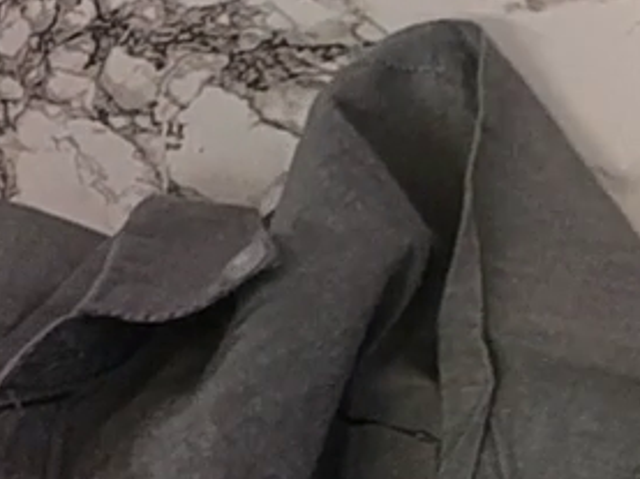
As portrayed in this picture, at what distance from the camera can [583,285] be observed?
218mm

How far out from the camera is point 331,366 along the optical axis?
0.190 metres

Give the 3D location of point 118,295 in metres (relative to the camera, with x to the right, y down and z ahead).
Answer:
(-0.052, 0.014, 0.200)

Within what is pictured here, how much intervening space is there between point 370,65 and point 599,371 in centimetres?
12.0

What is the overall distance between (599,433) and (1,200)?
10.58 inches

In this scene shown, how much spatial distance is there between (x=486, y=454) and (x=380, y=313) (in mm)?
52

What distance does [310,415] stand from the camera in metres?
0.187

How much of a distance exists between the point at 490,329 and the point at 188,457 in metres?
0.091

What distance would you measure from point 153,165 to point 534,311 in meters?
0.169

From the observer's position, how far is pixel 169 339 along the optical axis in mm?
196

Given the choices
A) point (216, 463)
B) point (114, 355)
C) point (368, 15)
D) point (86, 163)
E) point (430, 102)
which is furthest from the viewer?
point (86, 163)

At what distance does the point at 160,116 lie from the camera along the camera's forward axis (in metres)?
0.323

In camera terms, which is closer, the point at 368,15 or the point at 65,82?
the point at 368,15

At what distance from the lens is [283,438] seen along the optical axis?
0.181 meters

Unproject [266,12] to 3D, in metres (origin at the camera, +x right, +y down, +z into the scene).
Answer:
(-0.023, -0.093, 0.321)

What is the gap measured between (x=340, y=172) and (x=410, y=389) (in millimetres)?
66

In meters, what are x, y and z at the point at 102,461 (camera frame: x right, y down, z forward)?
(-0.052, 0.053, 0.182)

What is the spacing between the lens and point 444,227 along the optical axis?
22.6cm

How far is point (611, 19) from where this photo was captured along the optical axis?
0.262 metres

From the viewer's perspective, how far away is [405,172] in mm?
233

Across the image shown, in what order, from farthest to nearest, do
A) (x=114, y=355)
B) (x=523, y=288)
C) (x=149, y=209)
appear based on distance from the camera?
(x=149, y=209) → (x=523, y=288) → (x=114, y=355)

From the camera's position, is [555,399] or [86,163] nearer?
[555,399]

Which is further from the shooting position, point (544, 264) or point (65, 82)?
point (65, 82)
